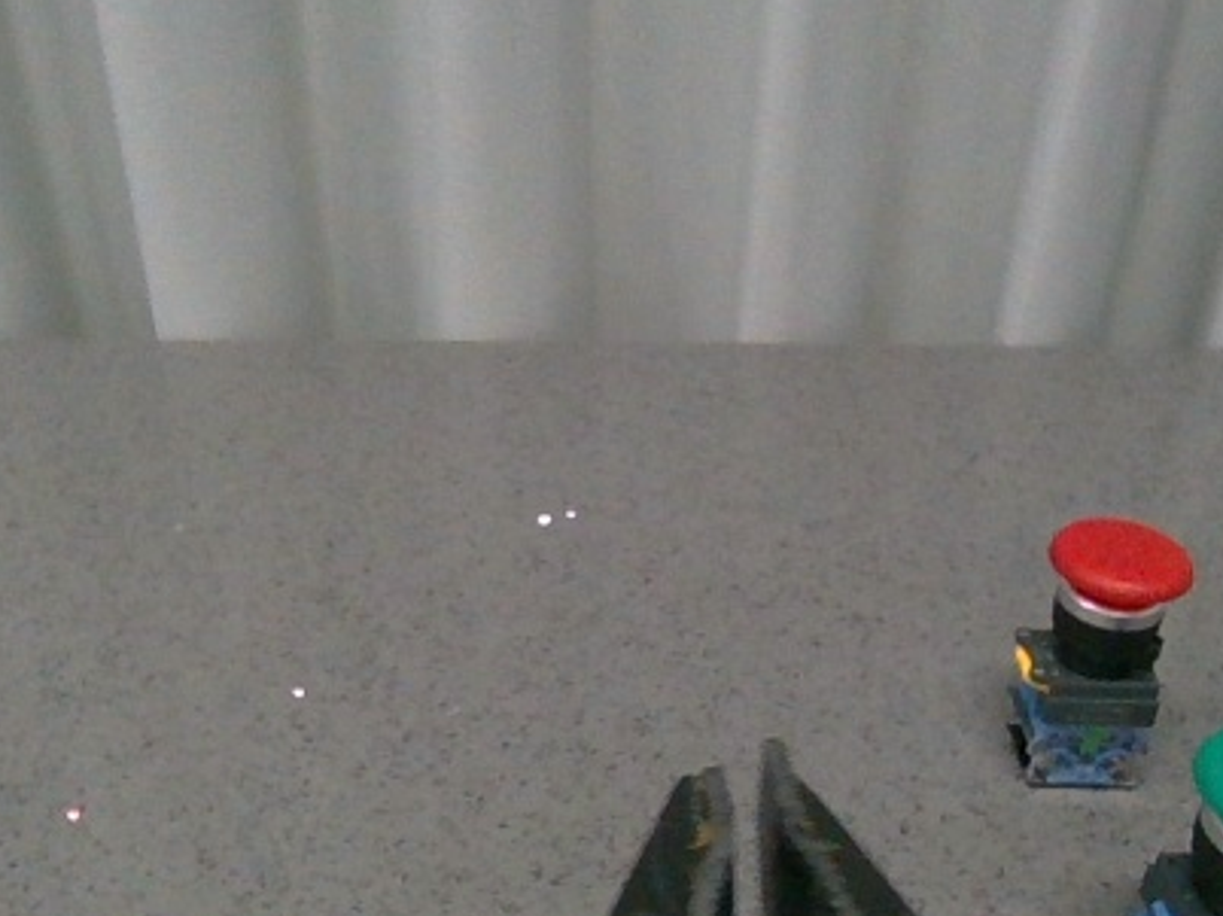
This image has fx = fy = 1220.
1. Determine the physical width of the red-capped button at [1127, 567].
3.7 centimeters.
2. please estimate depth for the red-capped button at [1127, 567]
32.8 centimeters.
